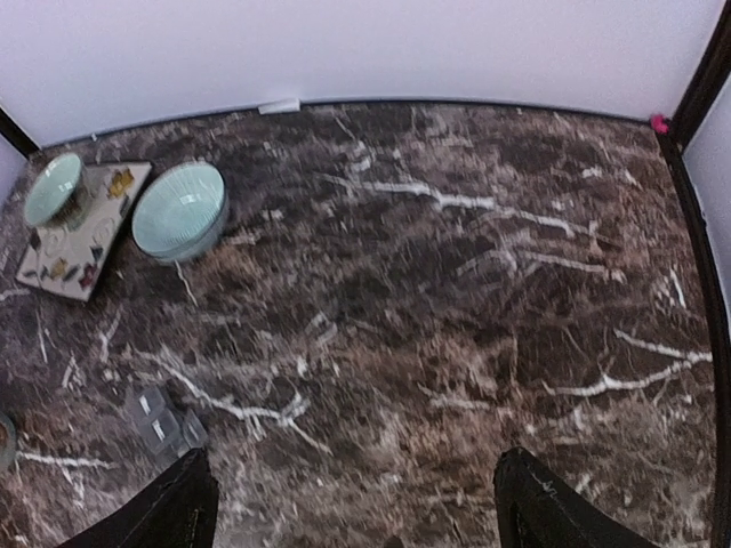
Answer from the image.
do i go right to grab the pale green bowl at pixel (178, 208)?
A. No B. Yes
A
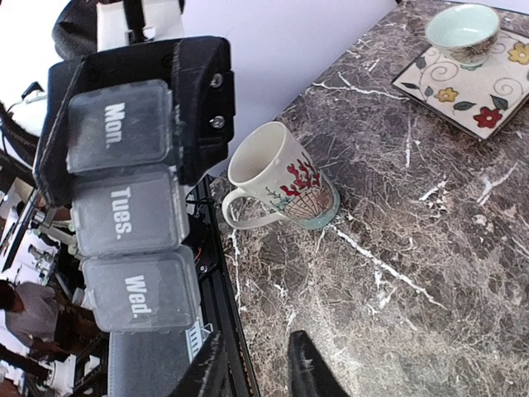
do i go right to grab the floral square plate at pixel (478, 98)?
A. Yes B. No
A
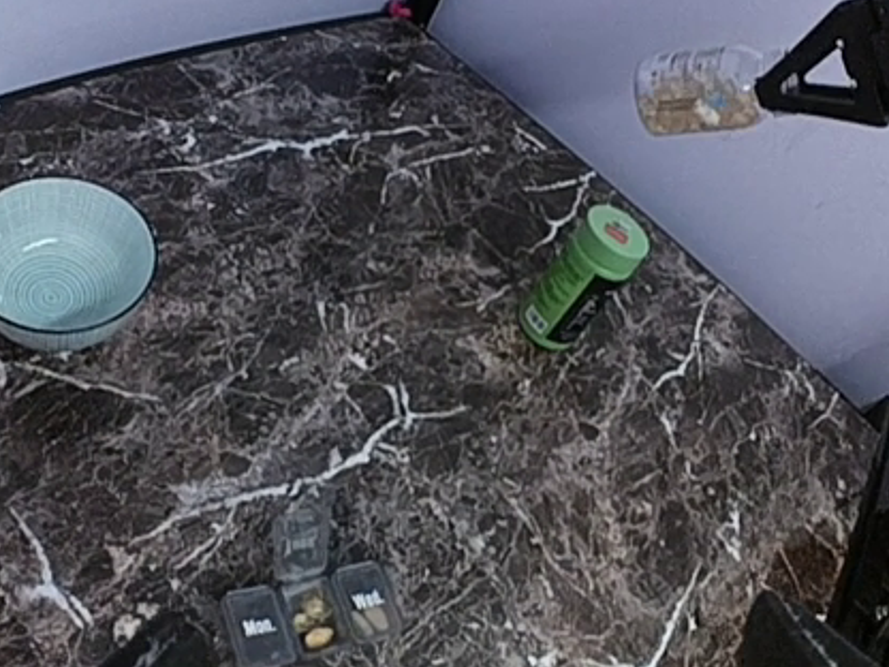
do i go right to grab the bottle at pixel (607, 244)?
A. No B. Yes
B
